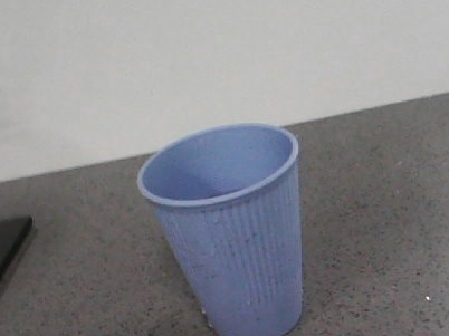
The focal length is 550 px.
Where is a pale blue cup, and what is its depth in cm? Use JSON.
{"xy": [229, 232], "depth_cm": 25.1}
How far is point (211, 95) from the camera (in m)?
0.53
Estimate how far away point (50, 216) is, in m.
0.50
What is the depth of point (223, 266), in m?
0.27
